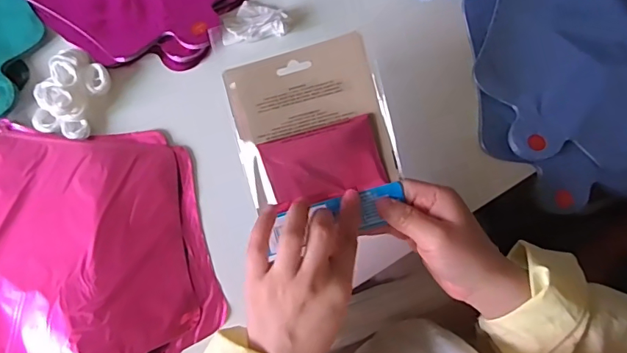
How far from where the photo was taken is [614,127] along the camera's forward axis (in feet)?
1.422

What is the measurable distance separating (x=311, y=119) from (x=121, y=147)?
18.8 cm

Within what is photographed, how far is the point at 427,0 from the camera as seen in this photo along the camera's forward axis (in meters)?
0.464

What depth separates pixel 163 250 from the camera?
41.2 cm

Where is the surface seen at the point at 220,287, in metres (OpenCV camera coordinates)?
(-0.080, 0.096, 0.411)

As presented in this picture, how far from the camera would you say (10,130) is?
0.434m

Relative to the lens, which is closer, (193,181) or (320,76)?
(320,76)

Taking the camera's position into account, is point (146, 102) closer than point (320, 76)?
No

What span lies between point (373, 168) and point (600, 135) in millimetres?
231

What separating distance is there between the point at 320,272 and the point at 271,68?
0.534ft

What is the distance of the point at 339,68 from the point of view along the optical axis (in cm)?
35.4

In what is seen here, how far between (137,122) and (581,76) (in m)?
0.426

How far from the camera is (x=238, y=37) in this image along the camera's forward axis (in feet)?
1.468

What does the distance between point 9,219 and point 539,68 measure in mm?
508

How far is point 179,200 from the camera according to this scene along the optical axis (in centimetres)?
42.5

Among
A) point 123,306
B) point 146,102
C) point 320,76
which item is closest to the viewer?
point 320,76

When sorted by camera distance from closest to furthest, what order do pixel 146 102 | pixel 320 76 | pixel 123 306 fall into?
pixel 320 76, pixel 123 306, pixel 146 102

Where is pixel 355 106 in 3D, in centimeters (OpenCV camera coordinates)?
(3.2, -5.4, 35.4)

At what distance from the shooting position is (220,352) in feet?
1.141

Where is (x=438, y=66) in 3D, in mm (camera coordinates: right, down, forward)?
(125, -110, 461)

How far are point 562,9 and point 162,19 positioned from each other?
15.57 inches

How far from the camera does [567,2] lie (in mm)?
458

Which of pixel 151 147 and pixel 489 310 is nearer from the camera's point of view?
pixel 489 310
